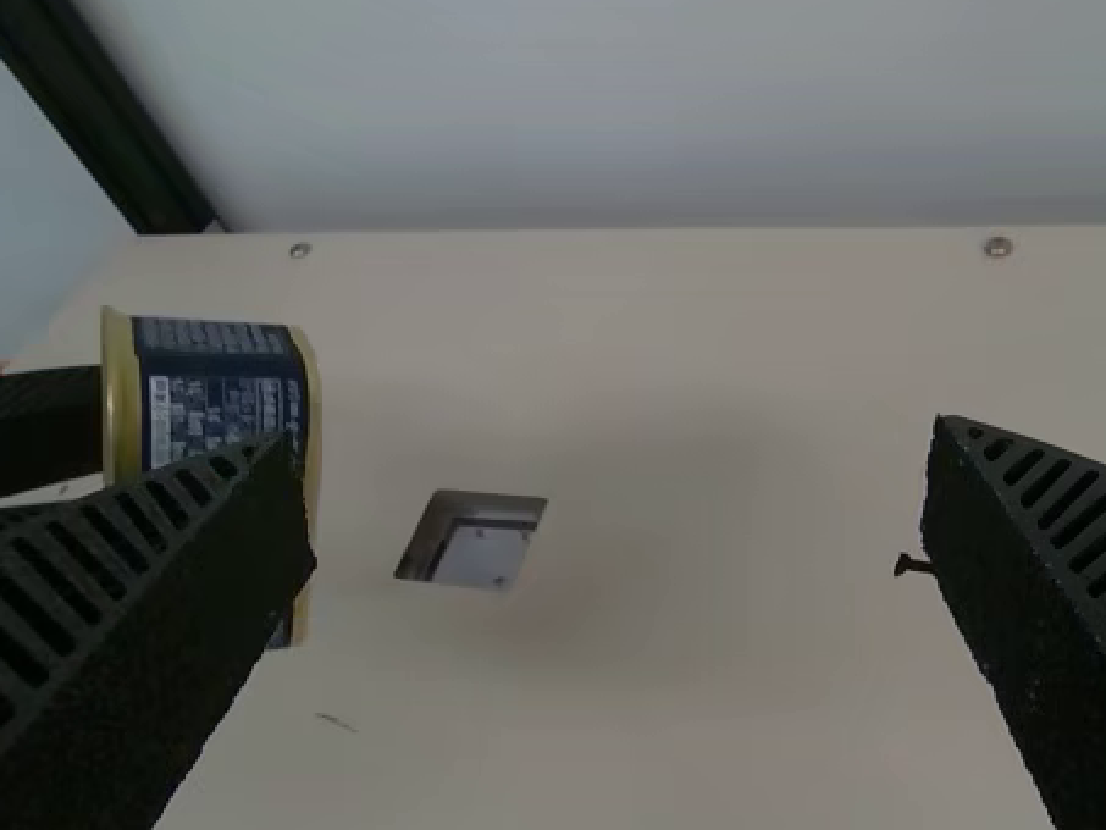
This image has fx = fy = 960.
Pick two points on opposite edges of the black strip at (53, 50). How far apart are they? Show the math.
True size ≈ 5.6 cm
Opposite edges: (18, 78), (85, 25)
Size in pixels = √((85 − 18)² + (78 − 25)²) = 85 px
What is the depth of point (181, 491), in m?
0.10
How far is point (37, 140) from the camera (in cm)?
69.2
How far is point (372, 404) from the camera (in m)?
0.53
